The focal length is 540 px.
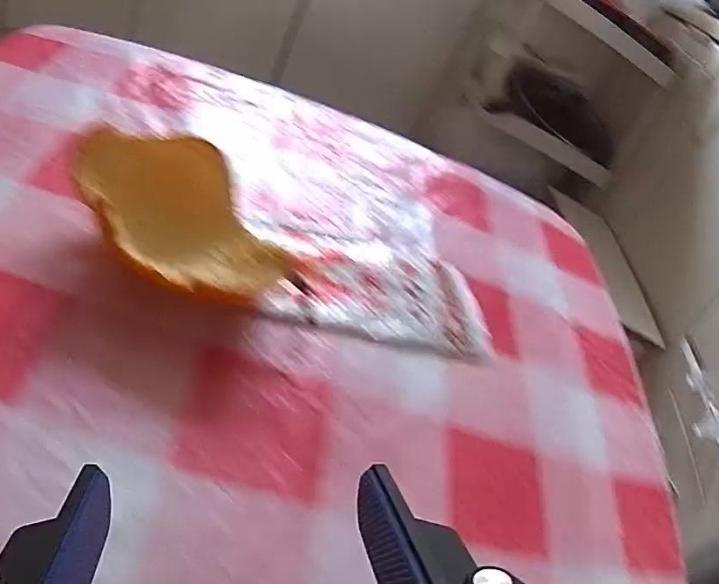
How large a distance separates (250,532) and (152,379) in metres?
0.07

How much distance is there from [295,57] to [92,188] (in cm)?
109.4

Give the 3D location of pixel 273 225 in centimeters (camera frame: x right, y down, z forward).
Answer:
(-4.3, -3.4, 26.8)

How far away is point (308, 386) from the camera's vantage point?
0.680 feet

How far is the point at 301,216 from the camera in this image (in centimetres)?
28.5

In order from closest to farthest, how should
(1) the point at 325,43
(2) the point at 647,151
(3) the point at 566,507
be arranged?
(3) the point at 566,507, (2) the point at 647,151, (1) the point at 325,43

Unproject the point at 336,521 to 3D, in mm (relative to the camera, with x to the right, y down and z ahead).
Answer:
(-5, 78, 172)

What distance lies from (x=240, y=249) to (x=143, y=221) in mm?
42

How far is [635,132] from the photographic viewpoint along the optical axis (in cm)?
103.8

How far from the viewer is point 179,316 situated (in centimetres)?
20.2

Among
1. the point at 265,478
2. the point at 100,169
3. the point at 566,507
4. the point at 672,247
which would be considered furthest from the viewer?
the point at 672,247

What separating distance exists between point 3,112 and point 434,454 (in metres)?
0.29

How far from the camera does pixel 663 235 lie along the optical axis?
0.92m

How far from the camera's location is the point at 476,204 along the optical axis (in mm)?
391

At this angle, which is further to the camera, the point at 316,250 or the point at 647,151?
the point at 647,151

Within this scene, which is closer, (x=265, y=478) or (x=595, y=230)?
(x=265, y=478)

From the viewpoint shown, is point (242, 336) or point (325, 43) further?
point (325, 43)

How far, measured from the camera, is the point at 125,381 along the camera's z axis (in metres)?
0.17

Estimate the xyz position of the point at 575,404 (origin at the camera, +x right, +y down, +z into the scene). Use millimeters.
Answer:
(124, 58, 280)

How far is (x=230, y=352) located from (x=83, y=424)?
0.07m

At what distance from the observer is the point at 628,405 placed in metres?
0.31

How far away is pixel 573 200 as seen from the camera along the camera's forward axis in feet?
3.51
